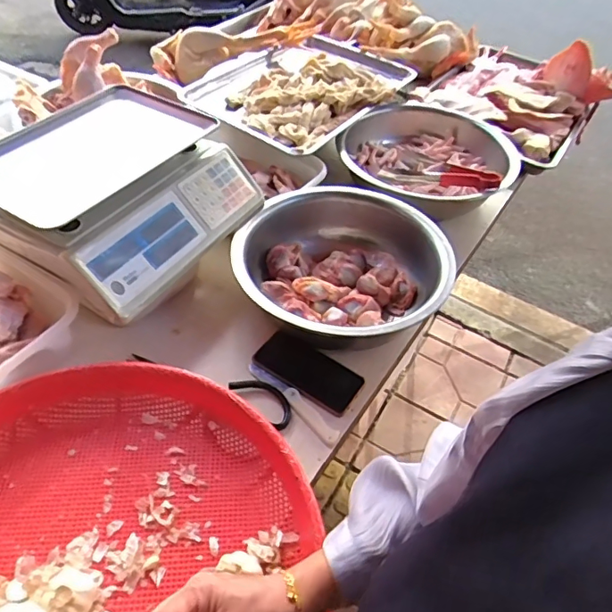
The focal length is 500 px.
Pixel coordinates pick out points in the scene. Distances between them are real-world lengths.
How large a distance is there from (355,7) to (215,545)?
4.979 ft

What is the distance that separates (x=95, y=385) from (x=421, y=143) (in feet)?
2.820

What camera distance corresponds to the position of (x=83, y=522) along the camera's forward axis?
1.905 feet

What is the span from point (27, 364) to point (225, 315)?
288 mm

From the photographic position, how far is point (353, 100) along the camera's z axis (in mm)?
1071

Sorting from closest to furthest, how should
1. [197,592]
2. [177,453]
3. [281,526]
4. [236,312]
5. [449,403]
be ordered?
[197,592]
[281,526]
[177,453]
[236,312]
[449,403]

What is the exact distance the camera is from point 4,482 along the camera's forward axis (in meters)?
0.603

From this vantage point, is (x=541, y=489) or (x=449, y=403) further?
(x=449, y=403)

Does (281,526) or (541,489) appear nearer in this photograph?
(541,489)

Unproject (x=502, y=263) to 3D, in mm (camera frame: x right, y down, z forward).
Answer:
(865, -186, 2200)

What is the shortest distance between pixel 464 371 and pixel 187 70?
1243 mm

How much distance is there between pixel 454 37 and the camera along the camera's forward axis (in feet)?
4.424

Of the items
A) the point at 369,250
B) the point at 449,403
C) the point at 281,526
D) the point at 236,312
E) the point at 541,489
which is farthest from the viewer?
the point at 449,403

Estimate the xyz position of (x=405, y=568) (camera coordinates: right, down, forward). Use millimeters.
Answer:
(57, 149, 285)

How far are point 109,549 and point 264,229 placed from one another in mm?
547

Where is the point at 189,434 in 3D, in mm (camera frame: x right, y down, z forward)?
(-153, 170, 659)

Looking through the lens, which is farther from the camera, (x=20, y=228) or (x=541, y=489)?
(x=20, y=228)

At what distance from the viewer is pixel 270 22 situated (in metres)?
1.577

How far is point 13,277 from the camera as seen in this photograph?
0.767m

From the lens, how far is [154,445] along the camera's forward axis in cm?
64.5

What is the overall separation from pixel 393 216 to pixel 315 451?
428 millimetres

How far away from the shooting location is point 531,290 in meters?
2.117

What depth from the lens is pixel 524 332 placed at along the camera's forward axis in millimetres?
1896
